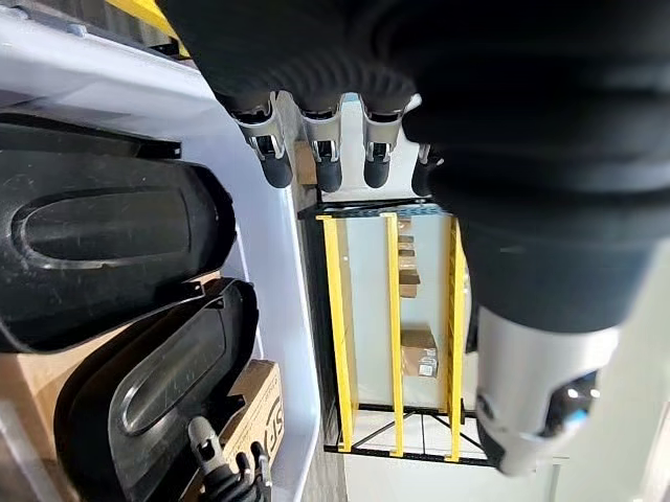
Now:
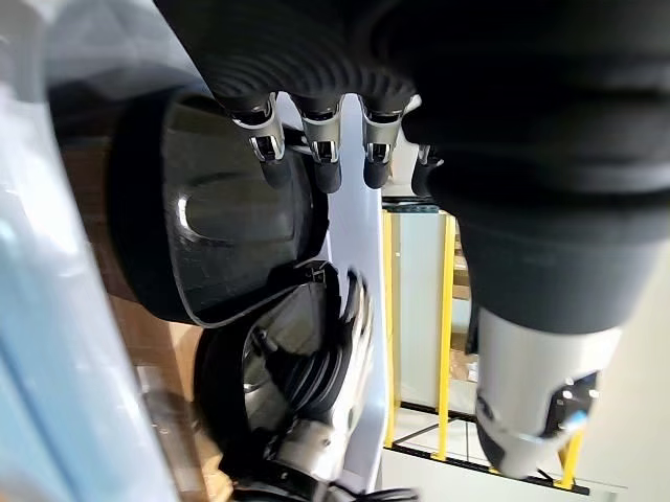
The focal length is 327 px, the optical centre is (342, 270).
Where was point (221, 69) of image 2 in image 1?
on the gripper
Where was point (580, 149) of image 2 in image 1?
on the gripper
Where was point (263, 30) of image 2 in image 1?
on the gripper
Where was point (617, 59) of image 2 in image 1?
on the gripper
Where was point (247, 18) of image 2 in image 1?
on the gripper
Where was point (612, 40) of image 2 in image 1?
on the gripper
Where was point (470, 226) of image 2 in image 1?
on the gripper
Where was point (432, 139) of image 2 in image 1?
on the gripper
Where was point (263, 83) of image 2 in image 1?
on the gripper
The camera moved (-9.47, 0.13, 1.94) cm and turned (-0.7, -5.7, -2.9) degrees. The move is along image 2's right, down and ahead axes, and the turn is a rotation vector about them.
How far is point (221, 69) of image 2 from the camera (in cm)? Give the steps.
In image 1: it moves with the camera, so can't triangulate
Depth: about 8.2 cm
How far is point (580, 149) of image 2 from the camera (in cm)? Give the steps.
In image 1: it moves with the camera, so can't triangulate
Depth: about 4.6 cm
